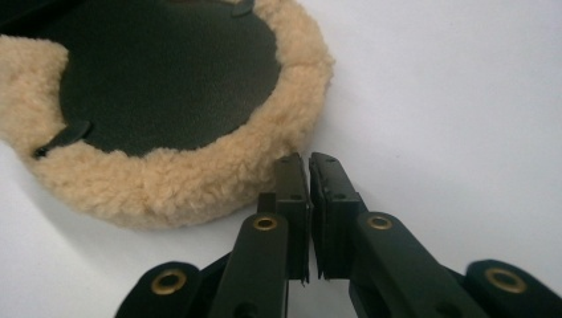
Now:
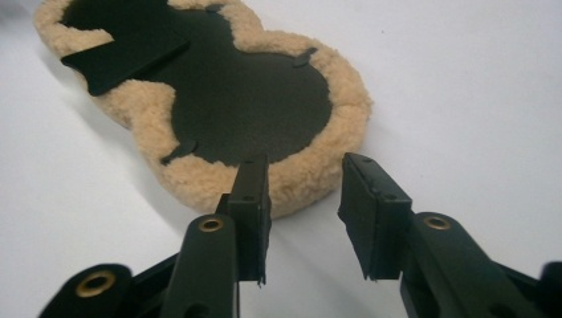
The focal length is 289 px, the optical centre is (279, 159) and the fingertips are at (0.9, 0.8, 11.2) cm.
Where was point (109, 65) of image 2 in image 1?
out of view
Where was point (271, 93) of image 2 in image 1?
[200, 53]
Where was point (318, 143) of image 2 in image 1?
[258, 120]
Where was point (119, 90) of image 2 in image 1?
out of view
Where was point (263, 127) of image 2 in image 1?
[186, 100]
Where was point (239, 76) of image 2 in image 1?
[159, 30]
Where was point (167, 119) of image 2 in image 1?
[50, 92]
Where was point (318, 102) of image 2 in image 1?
[262, 63]
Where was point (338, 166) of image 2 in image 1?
[285, 150]
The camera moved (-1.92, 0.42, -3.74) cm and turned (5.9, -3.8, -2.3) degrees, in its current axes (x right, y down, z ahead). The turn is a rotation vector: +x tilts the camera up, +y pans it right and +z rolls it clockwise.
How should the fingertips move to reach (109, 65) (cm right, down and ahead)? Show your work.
Match in image 1: out of view, so can't triangulate
Estimated depth: about 18.0 cm
Right of the camera = (x - centre x) * depth / focal length = (109 - 279) * 18.0 / 289 = -10.6 cm
Down from the camera = (y - centre y) * depth / focal length = (65 - 159) * 18.0 / 289 = -5.9 cm
Offset = (right, down, depth) - fingertips = (-10.6, -5.9, 18.0) - (0.9, 0.8, 11.2) = (-11.5, -6.7, 6.8) cm
Between the fingers? no
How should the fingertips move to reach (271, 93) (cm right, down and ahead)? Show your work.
Match in image 1: (200, 53)
Lens distortion: small
Corrected for the turn = (200, 53) rotated by (-5.9, 3.8, 2.3) degrees = (226, 84)
Parallax in x = 226 - 271 = -45 px
Pixels from centre = 226 - 279 = -53 px
Depth = (focal length * move right - pixels from centre * move ahead) / parallax = (289 * (-1.92) - (-53) * (-3.74)) / (-45) = (-554.88 - 198.22) / (-45) = -753.1 / (-45) = 16.7 cm
Right of the camera = (x - centre x) * depth / focal length = (271 - 279) * 16.7 / 289 = -0.5 cm
Down from the camera = (y - centre y) * depth / focal length = (93 - 159) * 16.7 / 289 = -3.8 cm
Offset = (right, down, depth) - fingertips = (-0.5, -3.8, 16.7) - (0.9, 0.8, 11.2) = (-1.4, -4.6, 5.5) cm
Between the fingers? no
